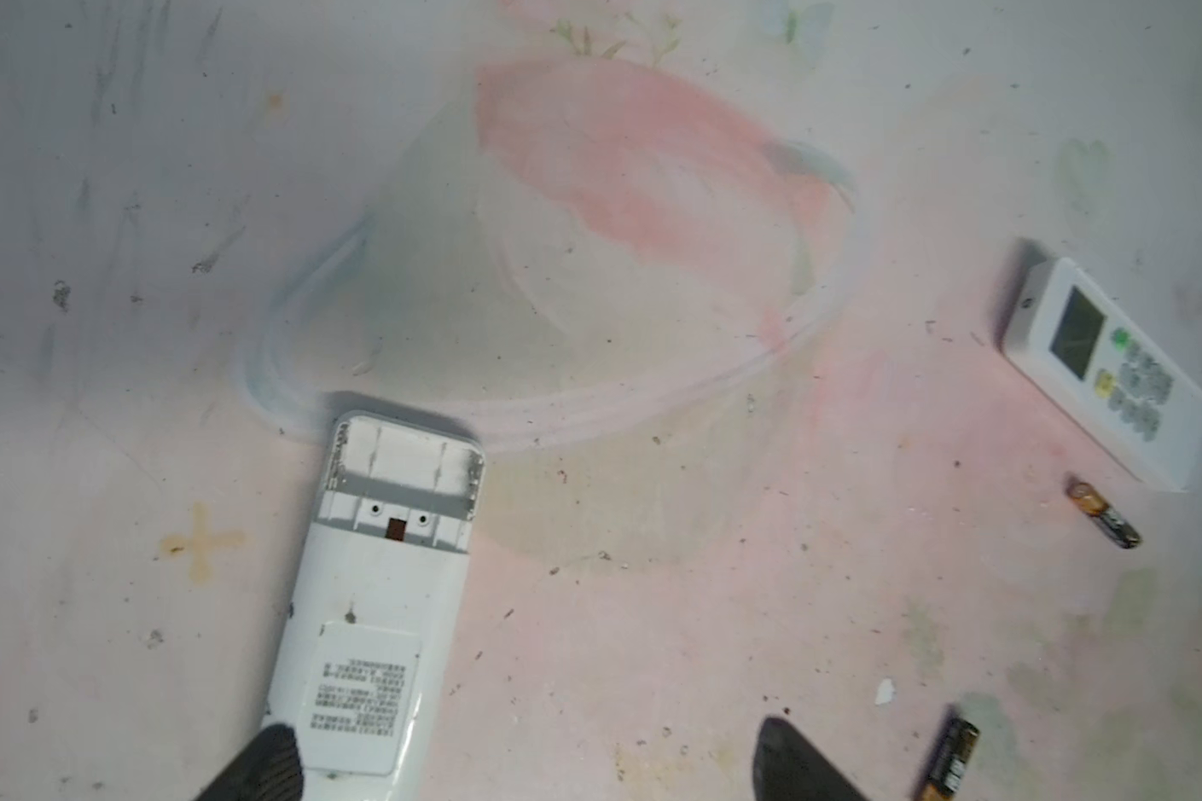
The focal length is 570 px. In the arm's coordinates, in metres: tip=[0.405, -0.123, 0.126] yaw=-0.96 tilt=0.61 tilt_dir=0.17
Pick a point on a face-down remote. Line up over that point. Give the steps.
Face-down remote: pixel (379, 609)
Going straight down, the gripper lands at: (427, 605)
Gap right in the image ≈ -0.015 m
Gap up in the image ≈ 0.001 m
Image right, in the arm's axes = (cos(yaw), sin(yaw)) = (cos(-0.96), sin(-0.96)) = (0.574, -0.819)
Image up, in the arm's axes = (-sin(yaw), cos(yaw)) = (0.819, 0.574)
Move = gap right · image right + gap up · image up = -0.015 · (0.574, -0.819) + 0.001 · (0.819, 0.574) = (-0.008, 0.013) m
Target = tip + move = (0.405, -0.123) + (-0.008, 0.013) = (0.397, -0.110) m
Distance to move = √((-0.008)² + 0.013²) = 0.015 m
Already lined up (within 0.02 m)? 0.015 < 0.02, so yes
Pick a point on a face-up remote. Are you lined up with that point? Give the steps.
Face-up remote: pixel (1106, 374)
Going straight down, the gripper lands at: (427, 605)
Gap right in the image ≈ 0.336 m
Gap up in the image ≈ 0.084 m
Image right, in the arm's axes = (cos(yaw), sin(yaw)) = (cos(-0.96), sin(-0.96)) = (0.574, -0.819)
Image up, in the arm's axes = (-sin(yaw), cos(yaw)) = (0.819, 0.574)
Move = gap right · image right + gap up · image up = 0.336 · (0.574, -0.819) + 0.084 · (0.819, 0.574) = (0.262, -0.227) m
Target = tip + move = (0.405, -0.123) + (0.262, -0.227) = (0.667, -0.350) m
Distance to move = √(0.262² + (-0.227)²) = 0.347 m
Lined up (within 0.02 m)? 0.347 ≥ 0.02, so no
